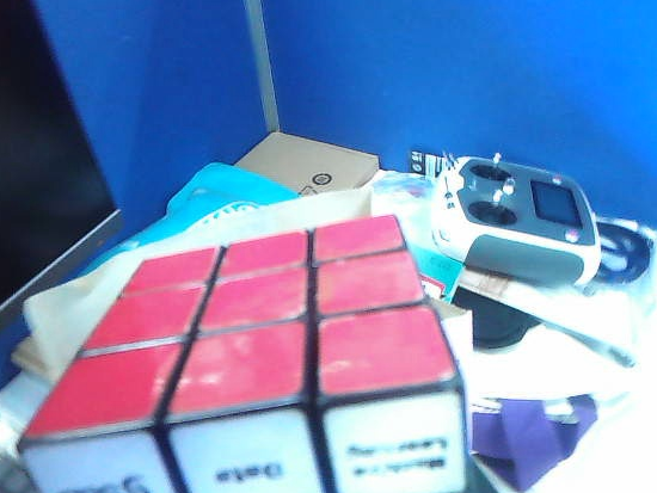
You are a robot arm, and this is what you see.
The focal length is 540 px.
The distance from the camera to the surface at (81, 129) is 37.1 cm.
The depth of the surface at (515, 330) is 46.9 cm.
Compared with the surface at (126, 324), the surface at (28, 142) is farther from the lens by 24.8 cm.
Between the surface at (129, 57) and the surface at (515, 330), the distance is 43.6 cm.
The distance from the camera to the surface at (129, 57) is 52.3 cm.
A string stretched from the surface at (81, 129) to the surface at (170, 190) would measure 25.6 cm.
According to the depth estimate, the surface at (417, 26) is 58.4 cm from the camera.
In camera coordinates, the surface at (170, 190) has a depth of 62.6 cm.
